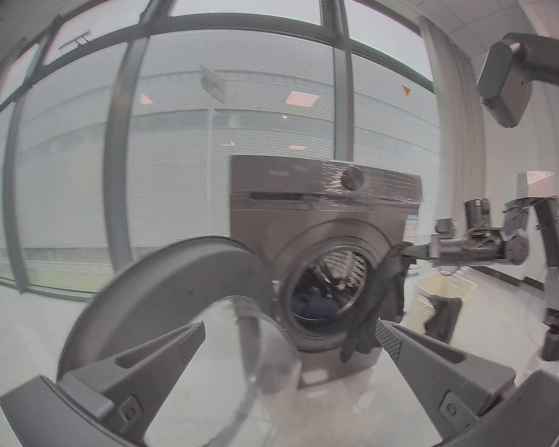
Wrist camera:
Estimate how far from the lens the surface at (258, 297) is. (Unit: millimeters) 323 millimeters
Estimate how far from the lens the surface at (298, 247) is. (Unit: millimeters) 446 millimeters
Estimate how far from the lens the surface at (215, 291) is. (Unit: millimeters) 211 millimeters
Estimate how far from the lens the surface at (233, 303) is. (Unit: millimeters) 238 millimeters
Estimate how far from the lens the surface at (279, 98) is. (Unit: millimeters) 1049 millimeters
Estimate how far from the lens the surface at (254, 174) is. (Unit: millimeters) 391 millimeters
